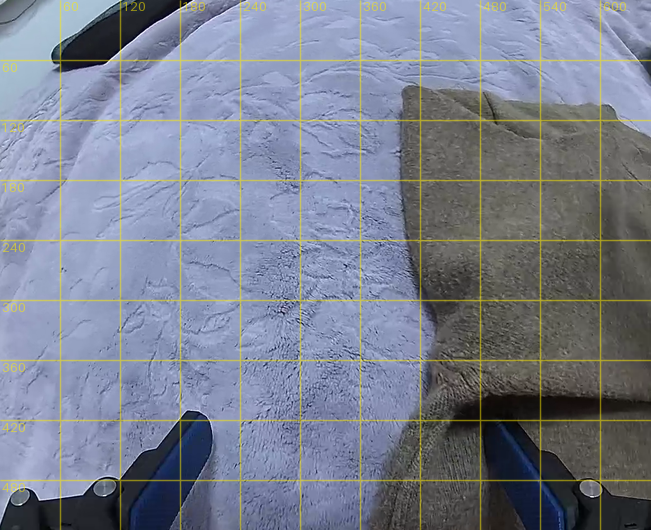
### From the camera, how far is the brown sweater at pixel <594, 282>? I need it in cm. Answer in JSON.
{"result_cm": 11.2}

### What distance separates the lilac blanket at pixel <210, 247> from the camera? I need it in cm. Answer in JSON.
{"result_cm": 15.4}

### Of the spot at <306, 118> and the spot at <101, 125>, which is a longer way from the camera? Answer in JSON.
{"result": "spot at <101, 125>"}

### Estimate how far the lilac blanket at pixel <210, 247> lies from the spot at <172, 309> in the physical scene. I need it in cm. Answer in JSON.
{"result_cm": 3.3}

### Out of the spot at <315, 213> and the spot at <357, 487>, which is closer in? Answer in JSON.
{"result": "spot at <357, 487>"}

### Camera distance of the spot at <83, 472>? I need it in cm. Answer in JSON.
{"result_cm": 10.6}

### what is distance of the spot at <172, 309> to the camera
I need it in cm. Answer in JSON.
{"result_cm": 14.1}

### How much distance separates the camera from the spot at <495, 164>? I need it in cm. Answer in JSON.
{"result_cm": 14.9}

